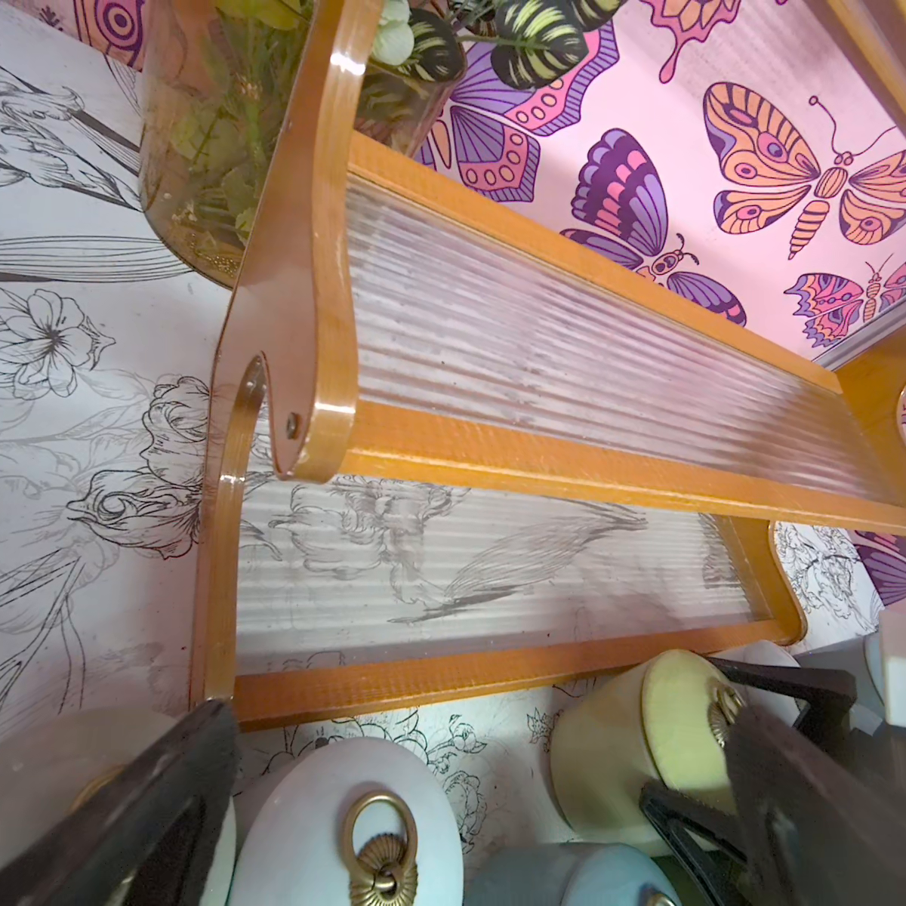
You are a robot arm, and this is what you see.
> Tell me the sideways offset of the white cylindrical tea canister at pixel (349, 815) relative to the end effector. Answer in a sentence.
The lateral shift required before the jaws line up with the white cylindrical tea canister at pixel (349, 815) is 0.041 metres left.
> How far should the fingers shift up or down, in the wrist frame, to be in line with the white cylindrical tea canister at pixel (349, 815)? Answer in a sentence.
The vertical component of the white cylindrical tea canister at pixel (349, 815)'s offset from the gripper axis, in the wrist image, is 0.073 metres down.
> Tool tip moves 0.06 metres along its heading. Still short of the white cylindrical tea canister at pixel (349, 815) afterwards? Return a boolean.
False
